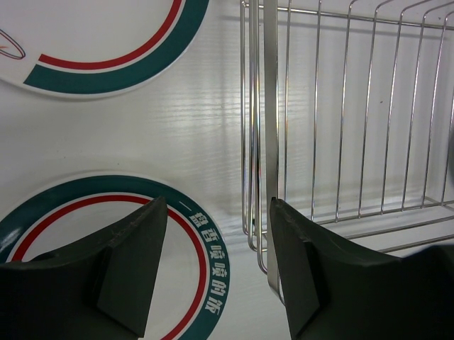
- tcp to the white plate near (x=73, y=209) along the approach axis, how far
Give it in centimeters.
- About 3.8 cm
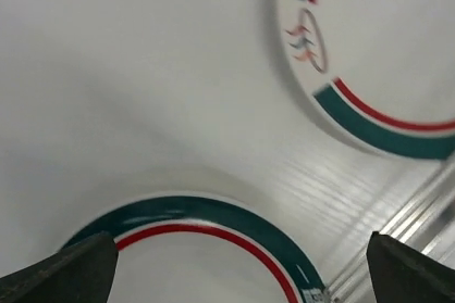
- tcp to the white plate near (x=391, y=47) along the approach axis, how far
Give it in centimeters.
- About 17.1 cm
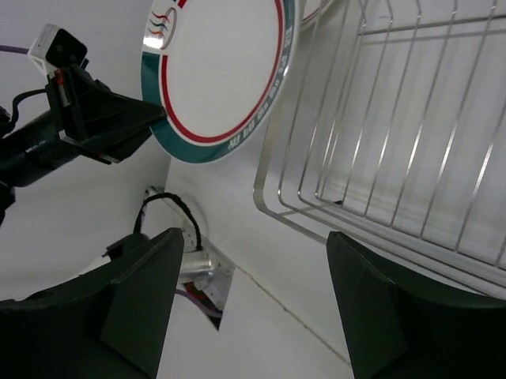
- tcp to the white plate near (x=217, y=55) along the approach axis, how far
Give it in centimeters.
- About 19.7 cm
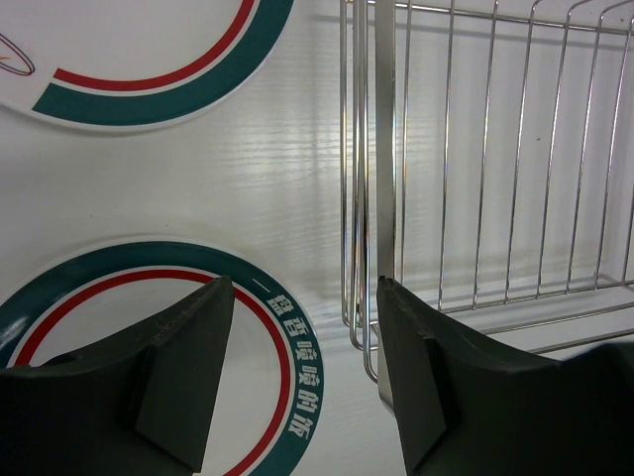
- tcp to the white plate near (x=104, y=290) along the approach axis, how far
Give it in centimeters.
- About 3.8 cm
